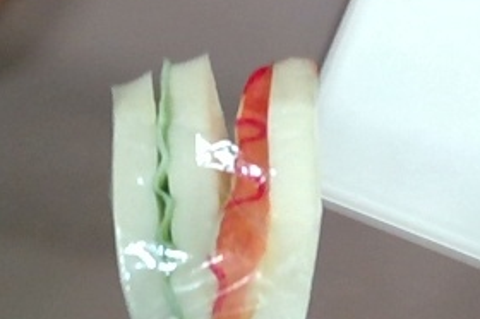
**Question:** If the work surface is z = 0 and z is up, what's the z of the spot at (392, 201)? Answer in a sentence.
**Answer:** The spot at (392, 201) is 0 mm above the work surface.

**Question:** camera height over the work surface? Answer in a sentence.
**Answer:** The lens's height over the work surface is 557 mm.

